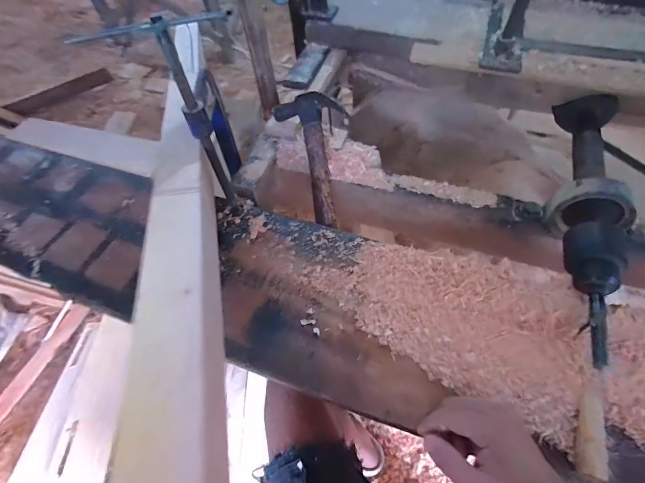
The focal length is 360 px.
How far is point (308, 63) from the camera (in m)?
0.68
